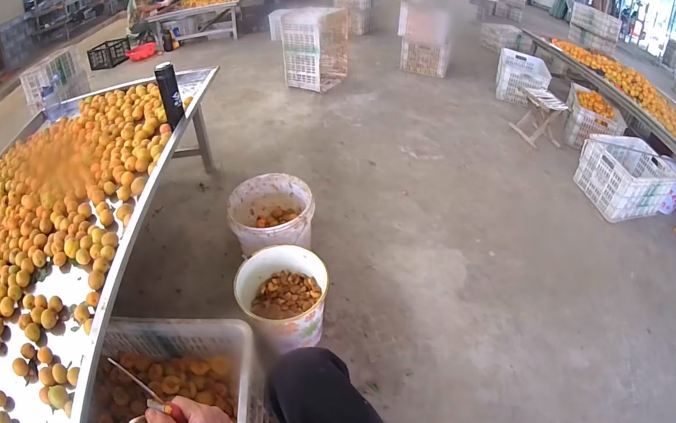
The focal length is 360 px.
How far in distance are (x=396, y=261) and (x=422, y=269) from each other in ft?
0.308

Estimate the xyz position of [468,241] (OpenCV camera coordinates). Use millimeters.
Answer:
(485, 105, 1279)

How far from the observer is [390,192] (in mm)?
1469

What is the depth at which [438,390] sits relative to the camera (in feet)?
2.734

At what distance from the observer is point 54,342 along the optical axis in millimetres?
543

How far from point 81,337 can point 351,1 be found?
3.310 meters

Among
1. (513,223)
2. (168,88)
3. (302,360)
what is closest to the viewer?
(302,360)

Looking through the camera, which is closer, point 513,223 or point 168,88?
point 168,88

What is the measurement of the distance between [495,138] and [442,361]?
136.1 cm

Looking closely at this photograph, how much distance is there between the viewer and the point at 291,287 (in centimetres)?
93.2

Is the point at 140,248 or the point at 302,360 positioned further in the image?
the point at 140,248

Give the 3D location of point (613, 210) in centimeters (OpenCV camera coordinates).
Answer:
(123.7, -4.2, 127.6)

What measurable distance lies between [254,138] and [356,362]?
4.100 feet

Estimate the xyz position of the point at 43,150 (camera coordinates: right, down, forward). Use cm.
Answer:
(-116.4, -28.3, 106.2)

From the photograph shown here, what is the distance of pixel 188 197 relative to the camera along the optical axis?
4.854 ft

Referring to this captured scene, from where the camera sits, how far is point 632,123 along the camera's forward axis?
2.183 metres

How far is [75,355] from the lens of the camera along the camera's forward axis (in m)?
0.507

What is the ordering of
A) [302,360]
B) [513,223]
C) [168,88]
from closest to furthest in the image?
[302,360] → [168,88] → [513,223]

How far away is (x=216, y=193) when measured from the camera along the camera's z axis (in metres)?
1.470

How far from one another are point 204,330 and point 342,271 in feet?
1.814

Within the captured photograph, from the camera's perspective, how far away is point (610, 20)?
2.455 metres

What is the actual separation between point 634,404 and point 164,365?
136.8 centimetres
